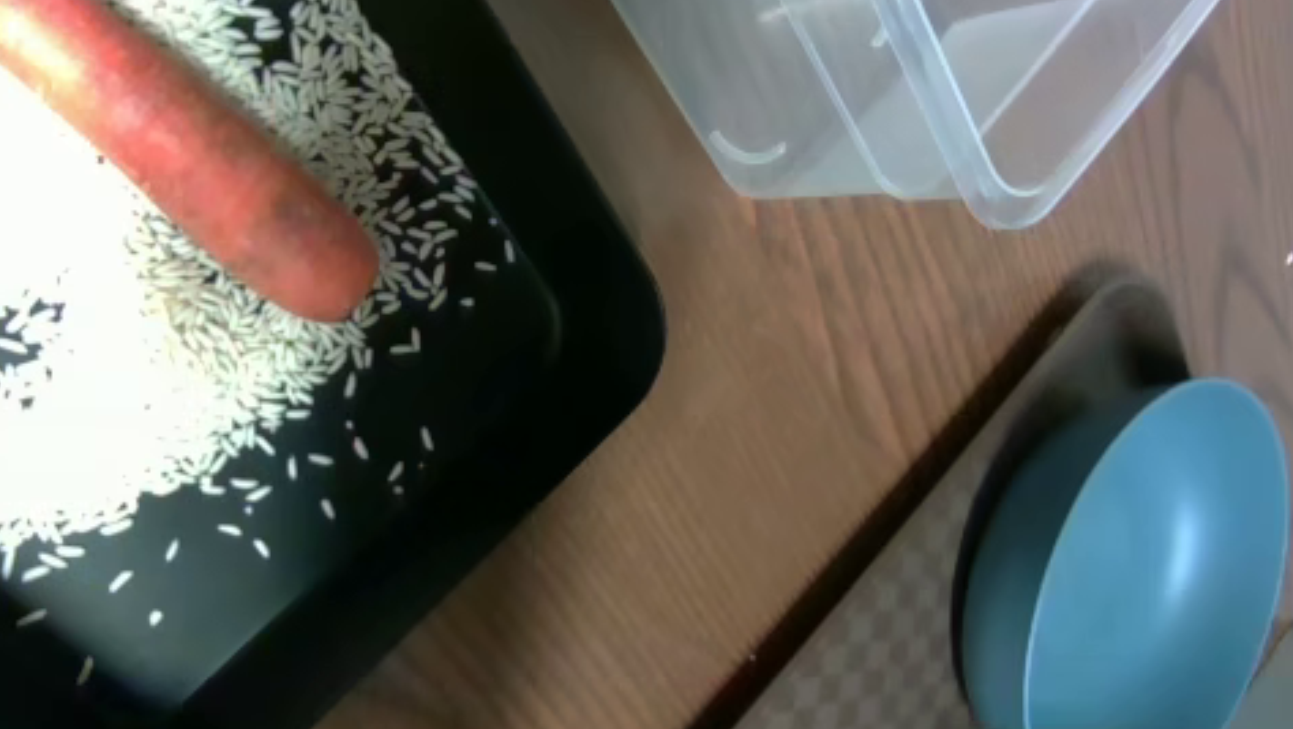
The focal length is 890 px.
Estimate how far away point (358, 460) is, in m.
0.243
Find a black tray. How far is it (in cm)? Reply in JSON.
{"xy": [208, 692], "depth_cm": 23.2}
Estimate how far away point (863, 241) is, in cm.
32.0
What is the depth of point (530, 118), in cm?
21.5
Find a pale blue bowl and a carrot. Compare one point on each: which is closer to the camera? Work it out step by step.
Pale blue bowl: at (1127, 561), depth ≈ 42.9 cm
Carrot: at (124, 88), depth ≈ 18.0 cm
Comparison: 18.0 < 42.9
Closer: carrot
